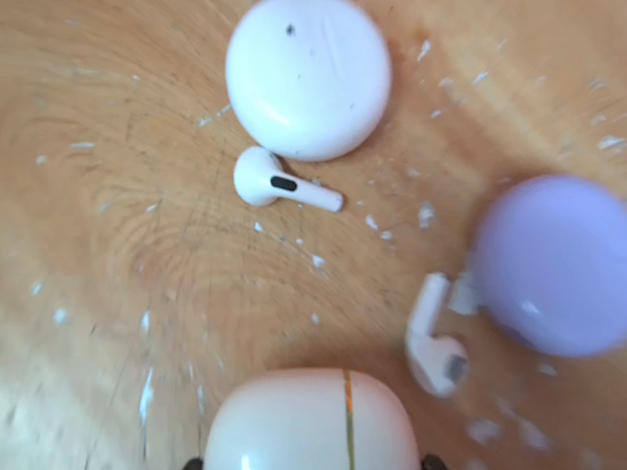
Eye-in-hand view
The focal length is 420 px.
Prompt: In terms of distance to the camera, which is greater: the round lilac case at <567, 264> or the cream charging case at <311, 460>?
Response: round lilac case

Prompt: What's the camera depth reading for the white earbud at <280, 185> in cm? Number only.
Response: 11.8

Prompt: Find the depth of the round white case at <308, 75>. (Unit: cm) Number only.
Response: 11.9

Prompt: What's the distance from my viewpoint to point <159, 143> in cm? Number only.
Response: 13.1

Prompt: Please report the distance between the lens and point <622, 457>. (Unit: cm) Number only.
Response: 12.5

